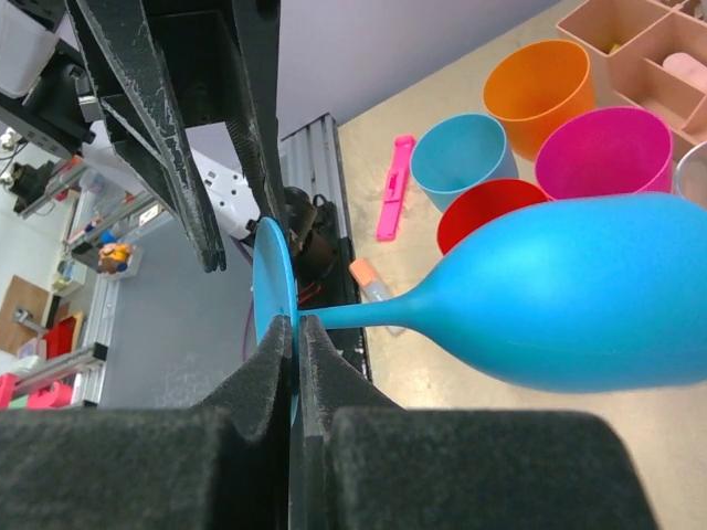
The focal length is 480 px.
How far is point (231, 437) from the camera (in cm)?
3.9
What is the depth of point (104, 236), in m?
1.042
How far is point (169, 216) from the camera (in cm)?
95.5
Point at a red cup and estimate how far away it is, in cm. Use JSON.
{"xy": [502, 195], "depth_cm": 37.6}
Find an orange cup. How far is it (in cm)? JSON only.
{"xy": [538, 93], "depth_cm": 43.4}
